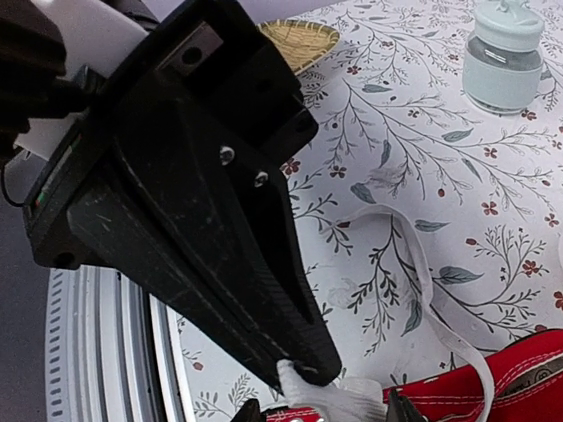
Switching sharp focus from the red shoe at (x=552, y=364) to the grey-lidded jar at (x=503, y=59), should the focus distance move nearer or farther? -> Farther.
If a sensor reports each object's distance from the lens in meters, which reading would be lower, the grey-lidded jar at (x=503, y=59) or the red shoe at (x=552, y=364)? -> The red shoe.
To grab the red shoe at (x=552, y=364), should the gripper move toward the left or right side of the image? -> Right.
